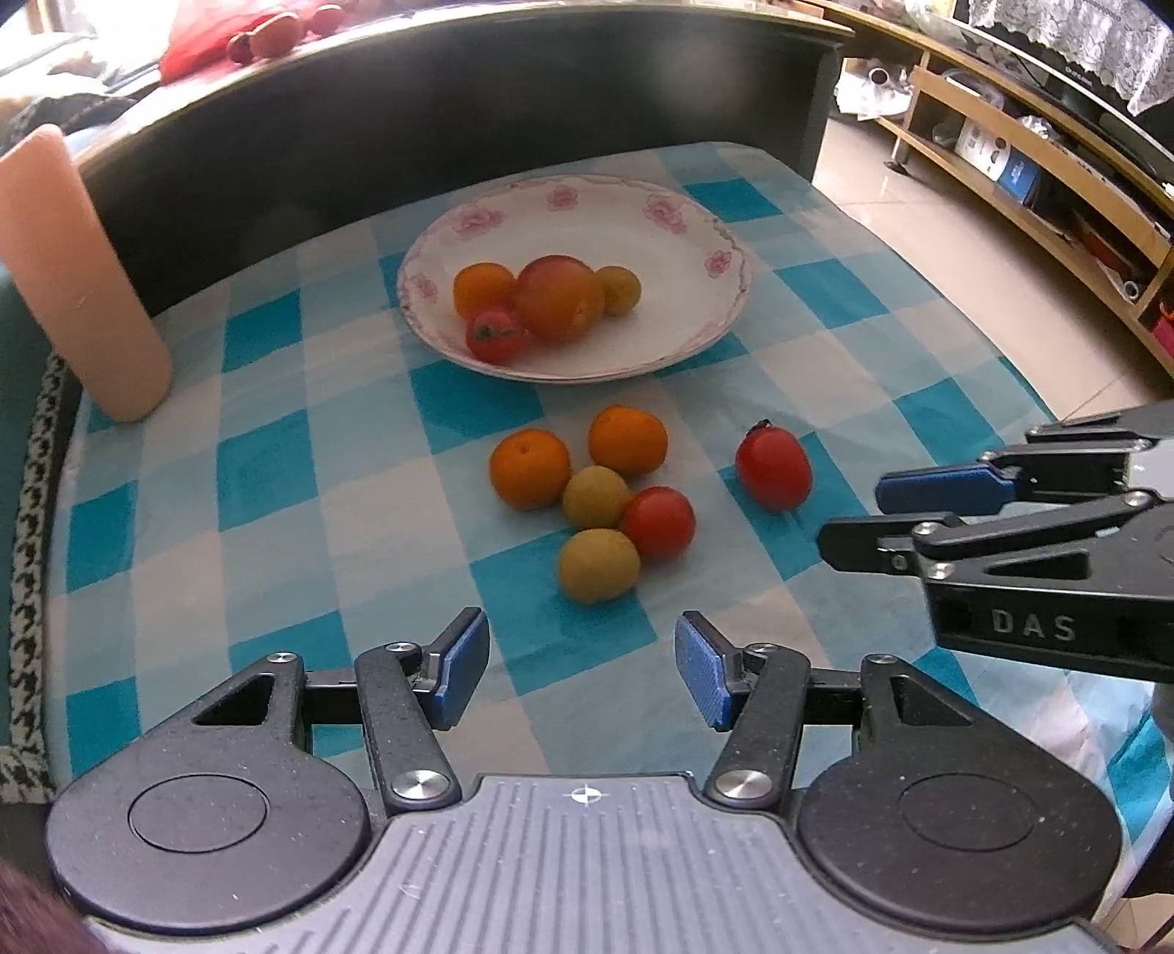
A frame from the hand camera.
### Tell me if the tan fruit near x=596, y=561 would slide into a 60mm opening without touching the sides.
Yes.

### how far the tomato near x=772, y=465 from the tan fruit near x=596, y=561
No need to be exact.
80mm.

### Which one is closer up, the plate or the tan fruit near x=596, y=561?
The tan fruit.

